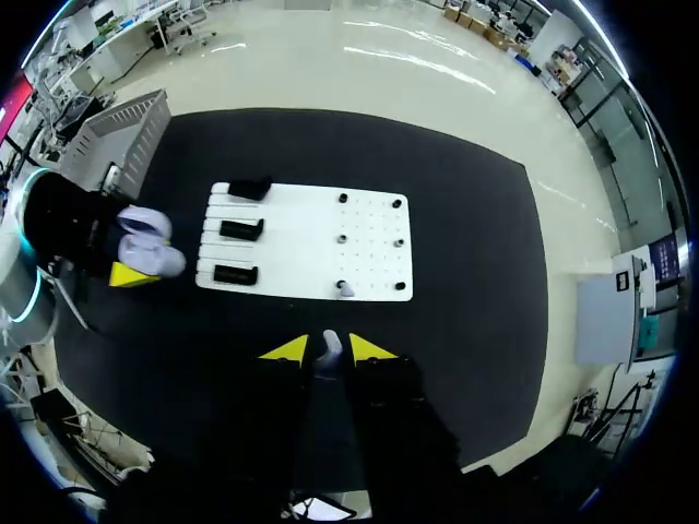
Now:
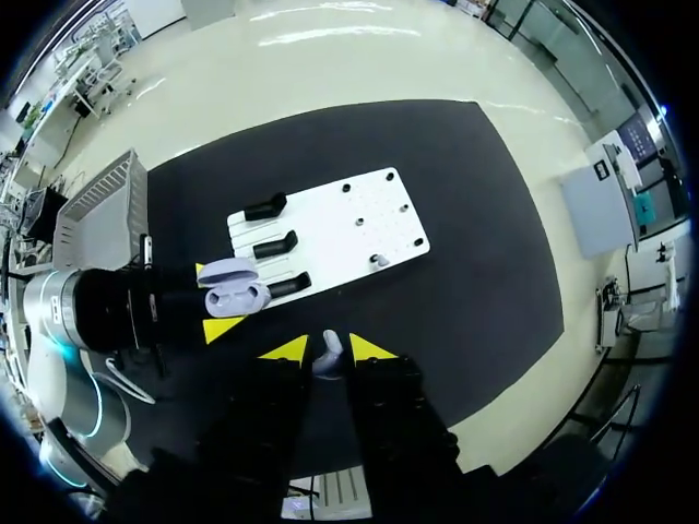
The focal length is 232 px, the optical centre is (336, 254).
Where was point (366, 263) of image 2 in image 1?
[330, 286]
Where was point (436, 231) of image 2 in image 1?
[425, 282]
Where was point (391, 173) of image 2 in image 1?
[399, 200]
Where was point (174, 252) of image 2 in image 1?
[158, 198]
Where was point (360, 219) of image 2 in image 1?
[343, 237]
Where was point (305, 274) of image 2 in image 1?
[255, 269]
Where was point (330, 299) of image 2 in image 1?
[276, 308]
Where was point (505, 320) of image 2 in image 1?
[465, 406]
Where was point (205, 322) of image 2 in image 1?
[115, 265]
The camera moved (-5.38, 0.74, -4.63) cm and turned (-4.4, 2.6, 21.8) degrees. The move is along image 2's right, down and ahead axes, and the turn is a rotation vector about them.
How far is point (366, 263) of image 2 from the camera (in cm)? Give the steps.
In image 1: (330, 286)
Lens distortion: small
With the camera's turn undone = (330, 286) rotated by (4.4, -2.6, -21.8) degrees = (329, 270)
Shift in x = 329 - 366 = -37 px
Pixels from centre = 329 - 336 = -7 px
Depth = (focal length × move right - pixels from centre × move ahead) / shift = (232 × (-5.38) - (-7) × (-4.63)) / (-37) = (-1248.16 - 32.41) / (-37) = -1280.57 / (-37) = 34.6 cm
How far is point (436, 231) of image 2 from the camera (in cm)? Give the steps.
In image 1: (425, 282)
Lens distortion: too large to triangulate
Estimated depth ≈ 36.8 cm
